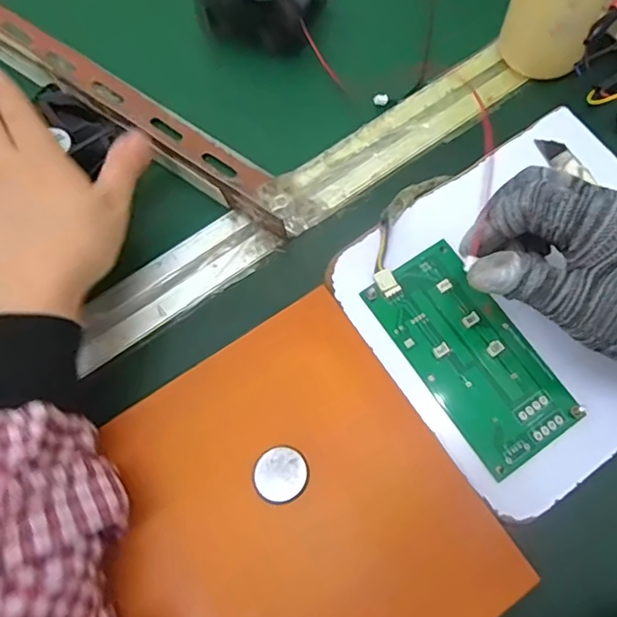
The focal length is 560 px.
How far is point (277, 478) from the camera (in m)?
0.296
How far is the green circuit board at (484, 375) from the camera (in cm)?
32.5
